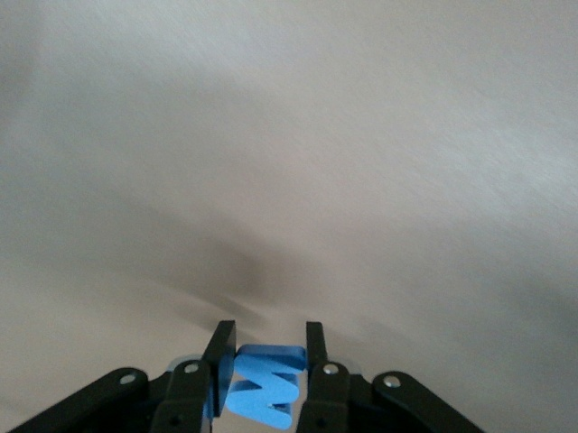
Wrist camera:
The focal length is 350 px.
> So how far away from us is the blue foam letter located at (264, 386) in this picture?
I'd estimate 148 millimetres.
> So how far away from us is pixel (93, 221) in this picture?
I'd estimate 206 millimetres.
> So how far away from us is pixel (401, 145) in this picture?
I'd estimate 181 millimetres.
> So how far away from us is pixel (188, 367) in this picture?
I'd estimate 117 millimetres.
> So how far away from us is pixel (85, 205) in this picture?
I'd estimate 204 millimetres.
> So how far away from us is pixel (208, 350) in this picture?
I'd estimate 133 millimetres.
